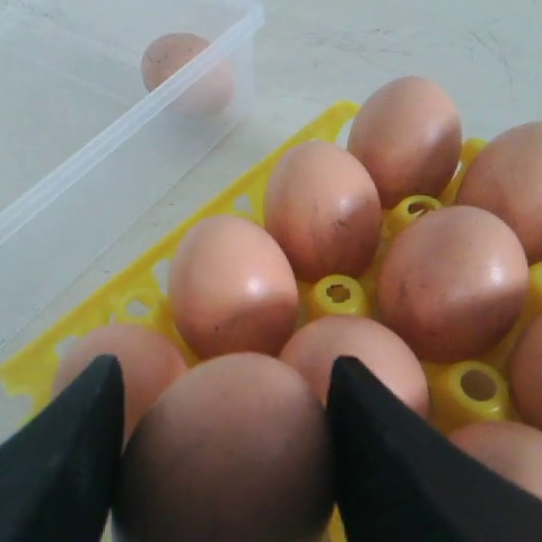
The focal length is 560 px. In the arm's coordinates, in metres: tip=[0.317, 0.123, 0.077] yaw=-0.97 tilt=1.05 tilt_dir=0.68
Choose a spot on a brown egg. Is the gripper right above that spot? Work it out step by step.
Brown egg: at (225, 451)
Going straight down, the gripper lands at: (227, 396)
Offset right in the picture ≈ 0.002 m
Offset up in the picture ≈ -0.018 m
Picture right, in the arm's axes = (cos(yaw), sin(yaw)) = (cos(-0.97), sin(-0.97)) = (0.565, -0.825)
Picture up, in the arm's axes = (-sin(yaw), cos(yaw)) = (0.825, 0.565)
Move = offset right × picture right + offset up × picture up = 0.002 × (0.565, -0.825) + (-0.018) × (0.825, 0.565) = (-0.014, -0.012) m
Target = tip + move = (0.317, 0.123) + (-0.014, -0.012) = (0.303, 0.111) m
Length of the move = √((-0.014)² + (-0.012)²) = 0.018 m
Lined up (within 0.02 m)? 0.018 < 0.02, so yes
